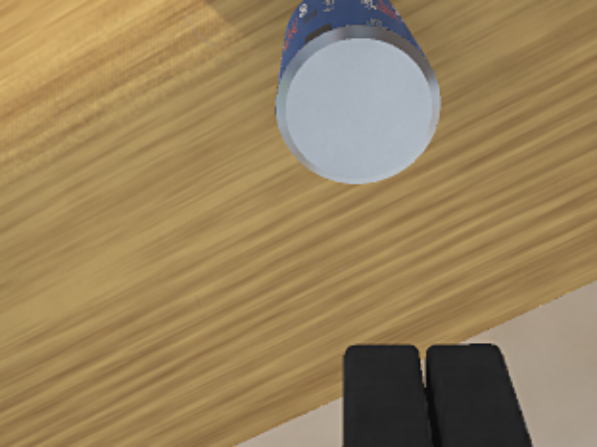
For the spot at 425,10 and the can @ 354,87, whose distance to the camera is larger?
The spot at 425,10 is the farther one.
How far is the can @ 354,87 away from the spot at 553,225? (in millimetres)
It's about 216 millimeters.
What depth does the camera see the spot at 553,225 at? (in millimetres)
About 447 millimeters.
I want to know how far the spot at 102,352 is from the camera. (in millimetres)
Close to 491 millimeters.
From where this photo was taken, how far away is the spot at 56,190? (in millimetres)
About 441 millimeters from the camera.
